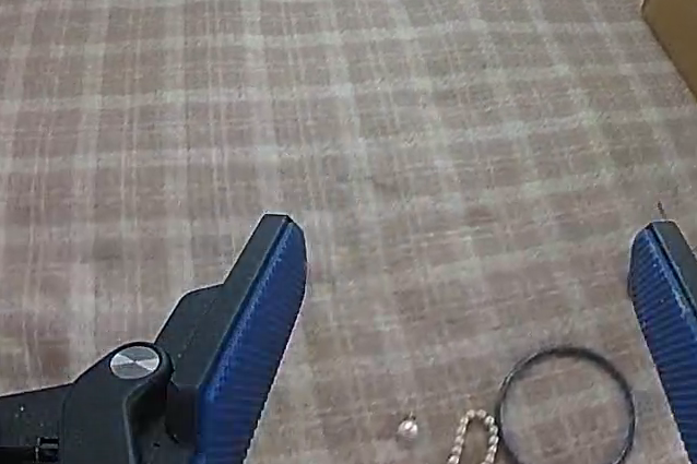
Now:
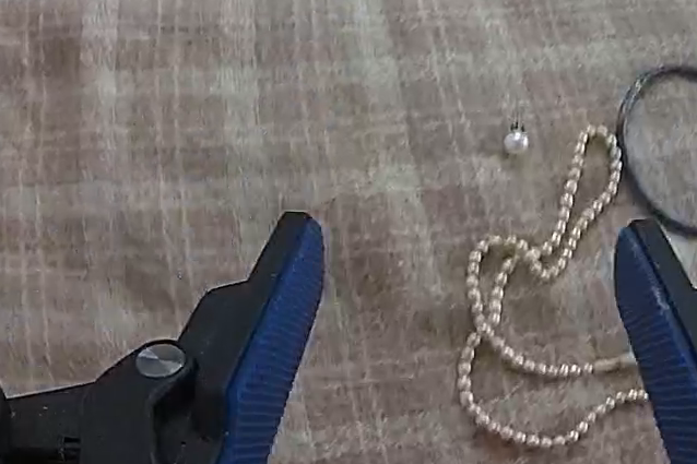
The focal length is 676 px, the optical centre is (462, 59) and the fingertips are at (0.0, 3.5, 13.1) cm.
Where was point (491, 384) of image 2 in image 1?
out of view
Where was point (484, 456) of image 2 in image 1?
out of view
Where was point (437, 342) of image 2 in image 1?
out of view
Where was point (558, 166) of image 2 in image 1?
[444, 443]
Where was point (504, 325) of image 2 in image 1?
out of view
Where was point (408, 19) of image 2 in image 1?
[320, 330]
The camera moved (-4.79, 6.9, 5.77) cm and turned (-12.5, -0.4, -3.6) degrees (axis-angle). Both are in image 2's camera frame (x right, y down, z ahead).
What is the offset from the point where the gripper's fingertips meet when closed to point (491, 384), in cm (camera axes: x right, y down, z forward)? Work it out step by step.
Match in image 1: out of view, so can't triangulate
Depth by eye ≈ 19.0 cm
Right of the camera ≈ 0.9 cm
Down from the camera ≈ 10.0 cm
From the fingertips = (right, down, depth) − fingertips = (0.9, 10.0, 19.0) − (0.0, 3.5, 13.1) = (0.9, 6.5, 5.9) cm
Is that point where the fingertips would close? no
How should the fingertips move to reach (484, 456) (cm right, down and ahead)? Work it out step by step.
Match in image 1: out of view, so can't triangulate
Depth by eye ≈ 17.8 cm
Right of the camera ≈ 0.7 cm
Down from the camera ≈ 12.0 cm
From the fingertips = (right, down, depth) − fingertips = (0.7, 12.0, 17.8) − (0.0, 3.5, 13.1) = (0.7, 8.5, 4.7) cm
Is that point where the fingertips would close? no
